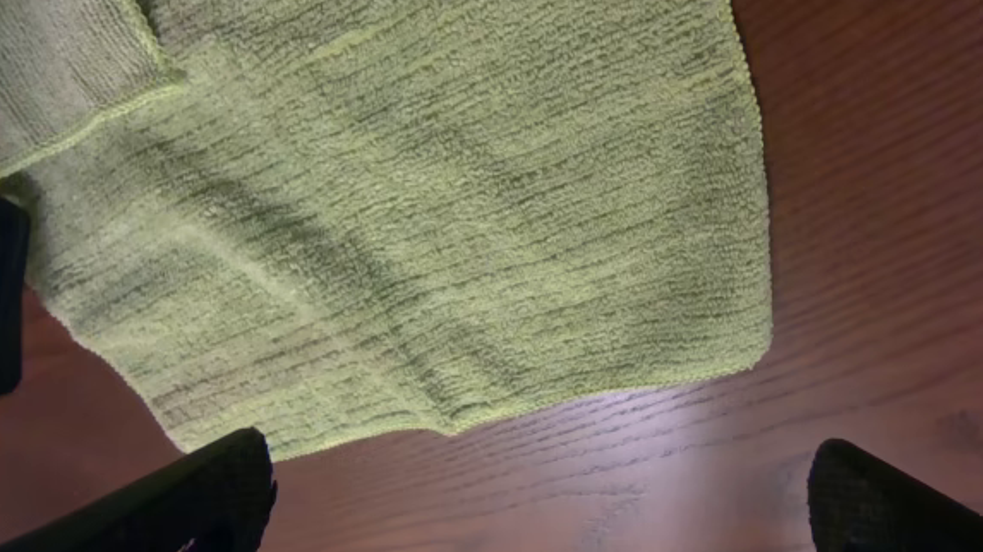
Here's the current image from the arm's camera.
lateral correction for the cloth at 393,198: left
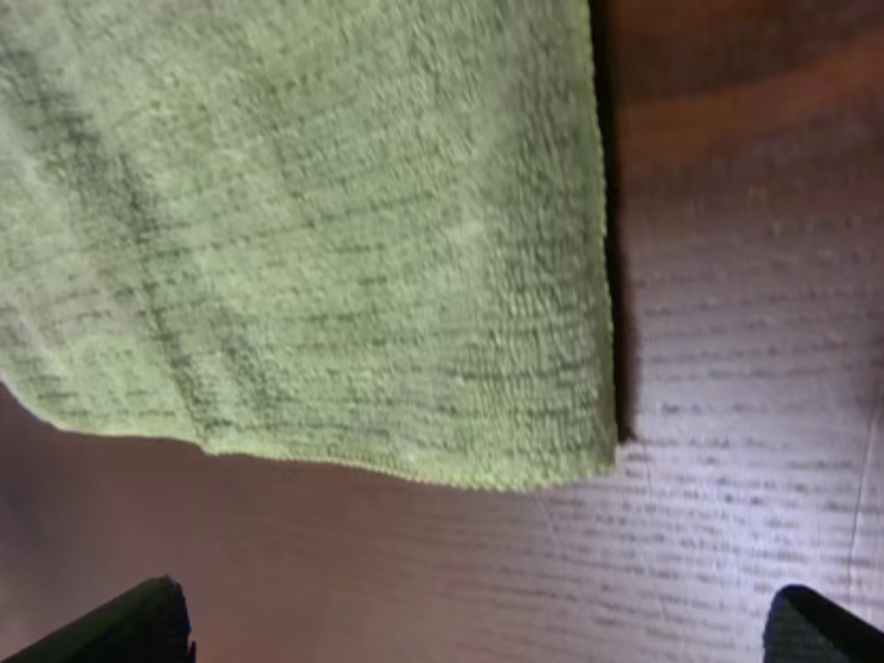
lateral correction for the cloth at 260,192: left
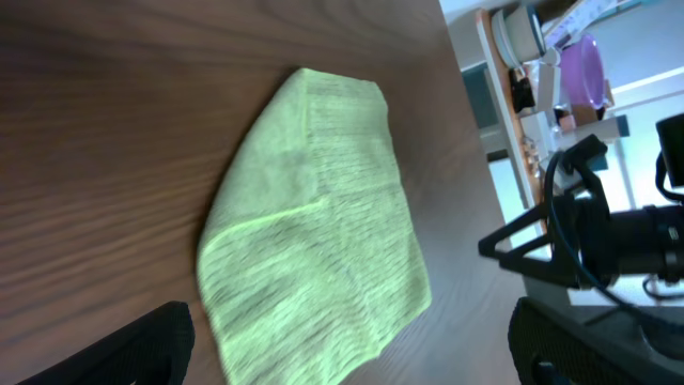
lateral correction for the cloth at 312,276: left
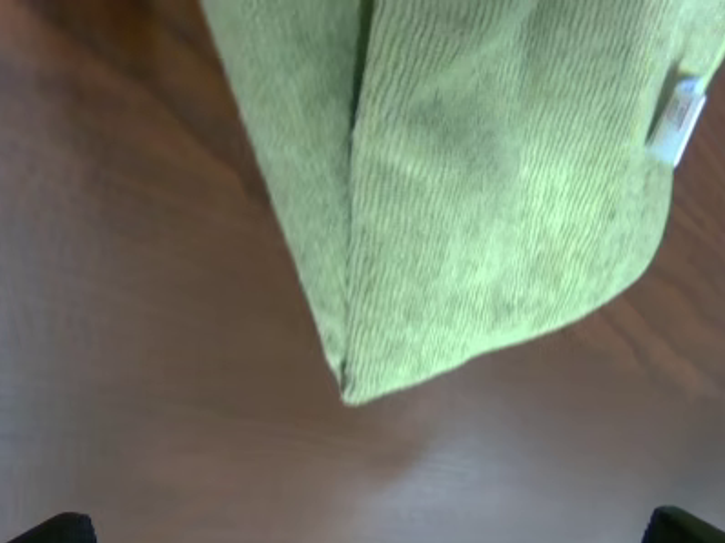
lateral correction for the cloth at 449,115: right
